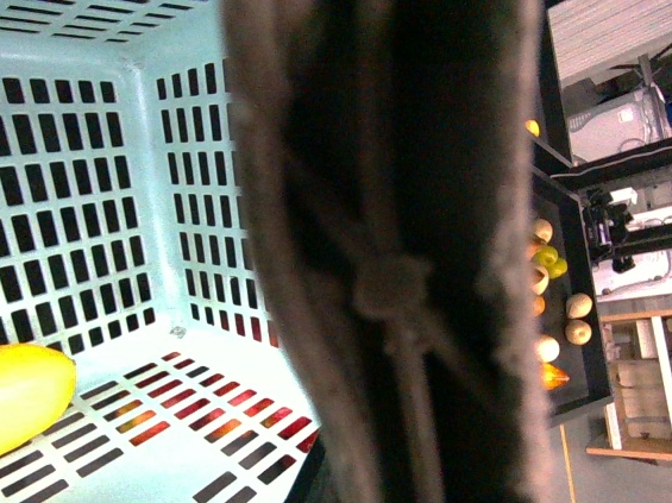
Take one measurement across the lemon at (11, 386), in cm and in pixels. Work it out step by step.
True size ≈ 5.7 cm
Edge pixels: (11, 345), (11, 451)
Size in pixels = 451 - 345 = 106 px
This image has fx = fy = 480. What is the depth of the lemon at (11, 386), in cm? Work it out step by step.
Depth = focal length · true size / size in pixels = 480 · 5.7 / 106 = 25.8 cm
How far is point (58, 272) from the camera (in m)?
0.292
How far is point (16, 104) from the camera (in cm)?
25.8
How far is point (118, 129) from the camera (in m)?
0.308
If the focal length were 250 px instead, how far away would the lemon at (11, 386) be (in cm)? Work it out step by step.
Depth = focal length · true size / size in pixels = 250 · 5.7 / 106 = 13.4 cm
